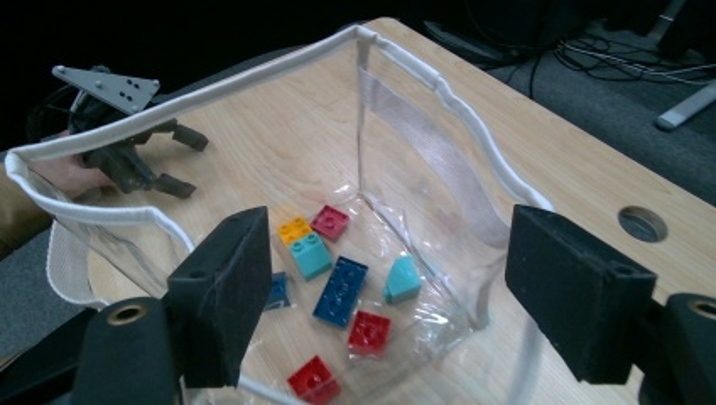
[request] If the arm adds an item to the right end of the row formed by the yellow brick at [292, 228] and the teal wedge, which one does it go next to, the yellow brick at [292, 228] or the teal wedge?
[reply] the teal wedge
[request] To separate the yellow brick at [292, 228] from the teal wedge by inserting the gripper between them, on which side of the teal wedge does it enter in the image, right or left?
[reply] left
